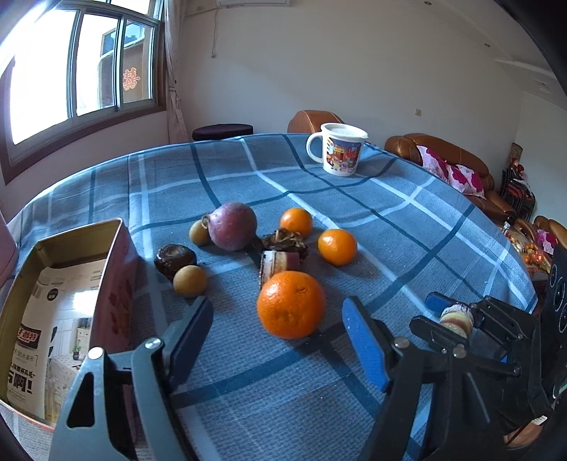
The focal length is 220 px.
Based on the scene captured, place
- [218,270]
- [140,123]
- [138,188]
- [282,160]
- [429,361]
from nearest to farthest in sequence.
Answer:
1. [429,361]
2. [218,270]
3. [138,188]
4. [282,160]
5. [140,123]

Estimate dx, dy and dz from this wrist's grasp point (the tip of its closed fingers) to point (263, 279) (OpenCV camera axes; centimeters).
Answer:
(-1.0, -0.7, 3.1)

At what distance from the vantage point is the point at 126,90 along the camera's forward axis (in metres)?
1.176

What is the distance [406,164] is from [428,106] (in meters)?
2.766

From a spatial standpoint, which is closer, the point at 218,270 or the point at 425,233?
the point at 218,270

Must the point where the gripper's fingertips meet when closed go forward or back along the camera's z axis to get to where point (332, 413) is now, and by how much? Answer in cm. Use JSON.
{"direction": "back", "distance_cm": 2.8}

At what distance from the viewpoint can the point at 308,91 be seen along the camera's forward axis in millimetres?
1953

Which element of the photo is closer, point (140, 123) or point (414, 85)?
point (140, 123)

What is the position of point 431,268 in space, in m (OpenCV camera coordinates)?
(0.187, 0.032, 0.213)

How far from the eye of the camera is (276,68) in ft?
5.856

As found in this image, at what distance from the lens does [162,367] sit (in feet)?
0.204

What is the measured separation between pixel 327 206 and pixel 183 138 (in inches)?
89.61

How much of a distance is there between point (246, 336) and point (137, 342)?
0.286 ft

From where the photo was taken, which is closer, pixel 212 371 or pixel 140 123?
pixel 212 371

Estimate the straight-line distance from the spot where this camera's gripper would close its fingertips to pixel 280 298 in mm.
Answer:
2

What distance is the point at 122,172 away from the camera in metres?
0.302

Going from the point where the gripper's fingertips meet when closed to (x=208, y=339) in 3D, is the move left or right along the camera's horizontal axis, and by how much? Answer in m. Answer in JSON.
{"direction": "left", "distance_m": 0.049}

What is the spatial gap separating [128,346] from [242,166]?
1.147ft

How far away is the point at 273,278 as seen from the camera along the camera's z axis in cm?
14.3

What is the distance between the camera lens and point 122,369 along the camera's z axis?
5.7cm

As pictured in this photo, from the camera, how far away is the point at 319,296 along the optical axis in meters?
0.136

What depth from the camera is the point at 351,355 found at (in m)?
0.137

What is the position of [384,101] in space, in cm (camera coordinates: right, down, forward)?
(127.4, -167.8, 194.4)

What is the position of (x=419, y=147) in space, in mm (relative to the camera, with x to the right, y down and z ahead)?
(1604, -1068, 1880)

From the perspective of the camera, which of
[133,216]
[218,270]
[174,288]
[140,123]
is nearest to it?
[174,288]

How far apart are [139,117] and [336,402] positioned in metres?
2.127

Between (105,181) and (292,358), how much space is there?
396 mm
